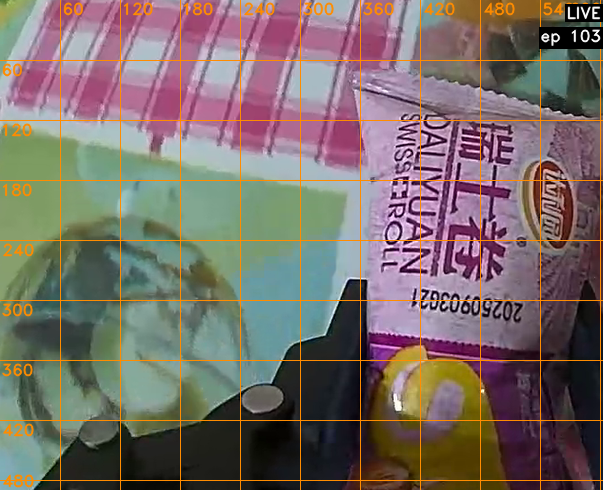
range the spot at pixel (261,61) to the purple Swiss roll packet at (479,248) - 8.8 centimeters
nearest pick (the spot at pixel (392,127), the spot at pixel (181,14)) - the spot at pixel (392,127)
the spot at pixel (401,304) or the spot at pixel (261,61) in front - the spot at pixel (401,304)
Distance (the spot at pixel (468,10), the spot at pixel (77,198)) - 12.5 centimeters
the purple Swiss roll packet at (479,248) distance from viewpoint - 9.3 centimeters
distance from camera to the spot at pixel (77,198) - 14.8 centimeters
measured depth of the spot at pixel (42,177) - 15.1 centimeters
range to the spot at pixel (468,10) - 14.6 centimeters
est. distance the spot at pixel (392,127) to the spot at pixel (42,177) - 10.5 centimeters
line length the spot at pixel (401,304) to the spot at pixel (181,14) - 11.4 centimeters
